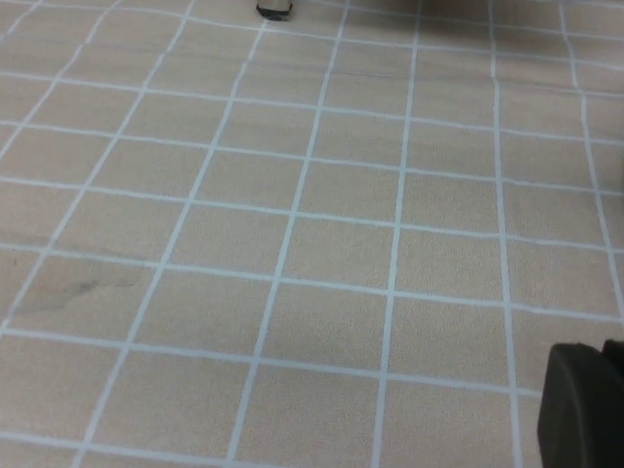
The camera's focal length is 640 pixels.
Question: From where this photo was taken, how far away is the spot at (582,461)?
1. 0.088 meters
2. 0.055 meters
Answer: 1. 0.088 meters

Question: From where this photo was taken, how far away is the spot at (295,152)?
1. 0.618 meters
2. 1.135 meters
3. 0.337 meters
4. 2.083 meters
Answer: 3. 0.337 meters

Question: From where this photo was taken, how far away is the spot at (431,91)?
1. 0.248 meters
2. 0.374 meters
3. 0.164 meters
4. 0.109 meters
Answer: 2. 0.374 meters

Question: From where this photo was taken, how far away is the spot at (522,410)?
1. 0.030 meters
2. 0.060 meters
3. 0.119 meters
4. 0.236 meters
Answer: 4. 0.236 meters

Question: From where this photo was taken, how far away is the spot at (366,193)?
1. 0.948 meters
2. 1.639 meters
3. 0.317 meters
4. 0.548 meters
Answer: 3. 0.317 meters

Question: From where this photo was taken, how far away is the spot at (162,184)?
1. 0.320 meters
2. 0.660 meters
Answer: 1. 0.320 meters

